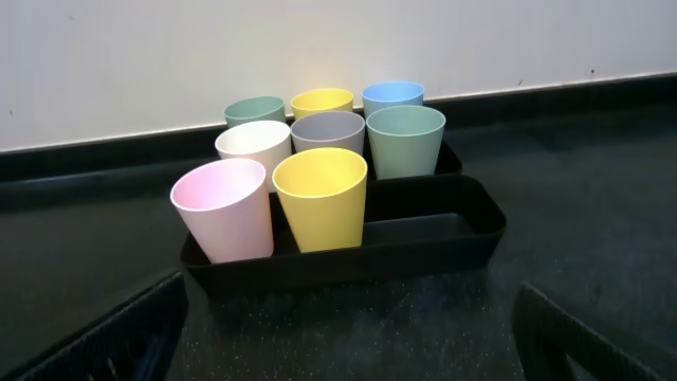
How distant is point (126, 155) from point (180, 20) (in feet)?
0.681

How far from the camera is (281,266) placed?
0.269 metres

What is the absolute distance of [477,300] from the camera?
0.263m

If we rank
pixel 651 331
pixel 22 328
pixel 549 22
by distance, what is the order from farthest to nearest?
pixel 549 22 > pixel 22 328 > pixel 651 331

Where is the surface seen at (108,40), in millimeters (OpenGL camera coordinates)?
(-280, 190, -427)

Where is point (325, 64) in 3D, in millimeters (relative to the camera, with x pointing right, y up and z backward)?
(-7, 168, -452)

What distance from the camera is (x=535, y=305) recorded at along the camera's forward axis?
8.4cm

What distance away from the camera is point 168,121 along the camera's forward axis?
19.19 inches

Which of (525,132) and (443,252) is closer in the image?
(443,252)

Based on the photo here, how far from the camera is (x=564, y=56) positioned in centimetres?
46.5

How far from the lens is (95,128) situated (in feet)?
1.593

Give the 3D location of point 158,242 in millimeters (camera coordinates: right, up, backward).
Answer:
(-181, -54, -358)

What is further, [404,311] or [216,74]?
[216,74]

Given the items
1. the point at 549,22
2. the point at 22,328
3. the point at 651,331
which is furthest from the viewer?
the point at 549,22

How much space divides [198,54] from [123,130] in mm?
163

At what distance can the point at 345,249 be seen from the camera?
26.0cm

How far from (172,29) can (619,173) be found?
21.68 inches

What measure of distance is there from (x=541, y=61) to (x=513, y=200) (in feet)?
0.774

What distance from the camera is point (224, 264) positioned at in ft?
0.865

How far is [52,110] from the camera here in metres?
0.469

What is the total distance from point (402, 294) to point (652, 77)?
1.666 ft

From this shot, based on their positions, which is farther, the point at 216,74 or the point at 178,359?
the point at 216,74

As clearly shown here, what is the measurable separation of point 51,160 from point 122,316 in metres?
0.556
